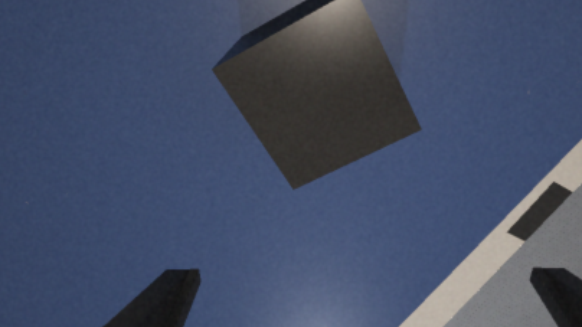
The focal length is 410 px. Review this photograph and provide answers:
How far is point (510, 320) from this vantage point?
127.1 cm

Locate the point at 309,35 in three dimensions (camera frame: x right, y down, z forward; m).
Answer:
(0.007, -0.046, 0.146)

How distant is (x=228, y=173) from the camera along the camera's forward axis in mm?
246

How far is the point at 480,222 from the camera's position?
0.817 ft

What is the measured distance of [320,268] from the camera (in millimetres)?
276

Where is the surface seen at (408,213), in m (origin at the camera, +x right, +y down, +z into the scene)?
(0.073, 0.031, 0.250)

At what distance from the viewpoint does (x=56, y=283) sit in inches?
11.68

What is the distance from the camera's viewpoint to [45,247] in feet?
0.925

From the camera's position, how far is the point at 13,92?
23.3cm

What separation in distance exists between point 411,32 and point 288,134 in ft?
0.287

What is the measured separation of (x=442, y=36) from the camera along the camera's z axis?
19.8cm

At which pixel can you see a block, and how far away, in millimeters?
(317, 85), 155 millimeters

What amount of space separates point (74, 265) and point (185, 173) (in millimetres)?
107
